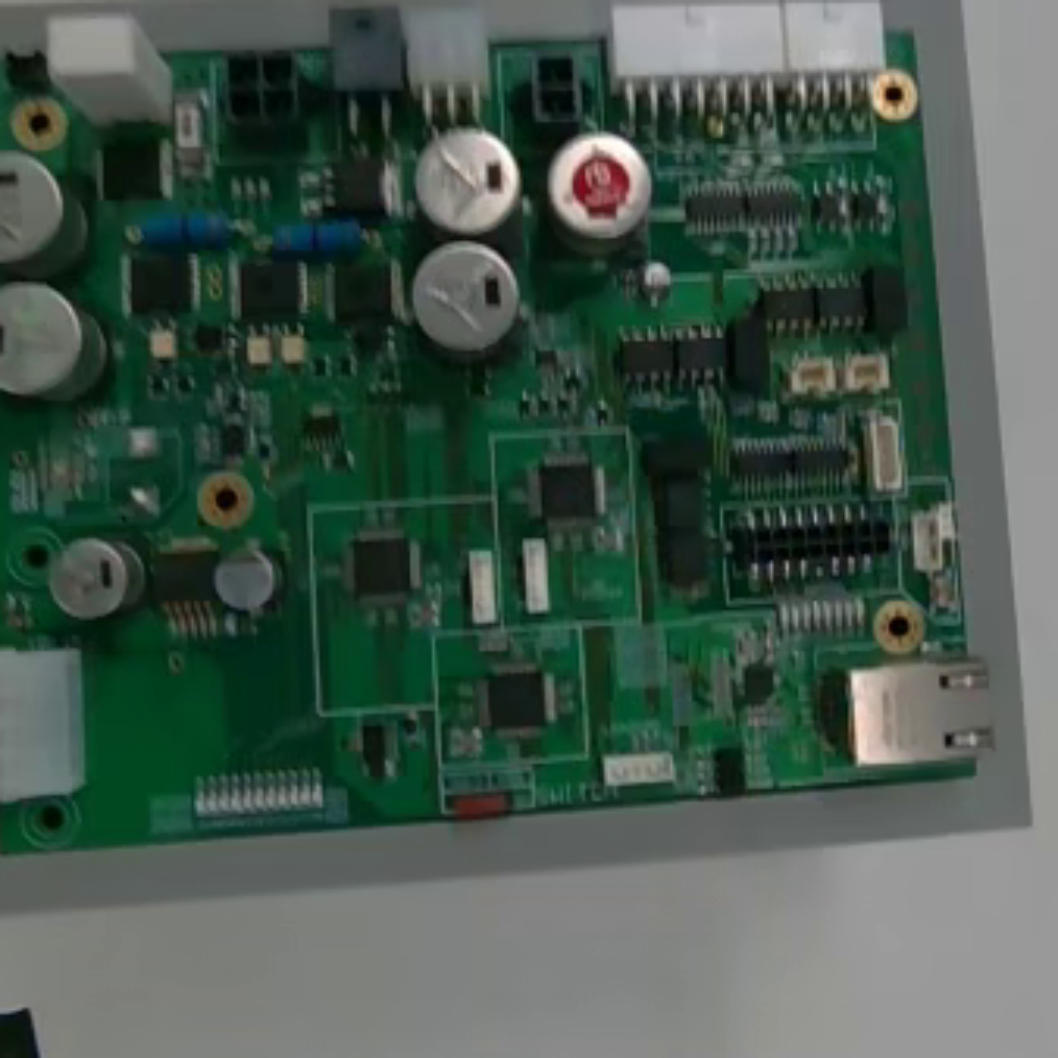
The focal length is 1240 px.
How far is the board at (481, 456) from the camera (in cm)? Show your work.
True size ≈ 12.7 cm
Edges: (469, 91), (494, 814)
Size in the image = √((494 − 469)² + (814 − 91)²) = 723 px
Depth = focal length × true size ÷ size in the image = 1240 × 12.7 ÷ 723 = 21.8 cm
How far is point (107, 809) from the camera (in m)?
0.211
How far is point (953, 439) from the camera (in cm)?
22.6
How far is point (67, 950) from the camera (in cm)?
34.3
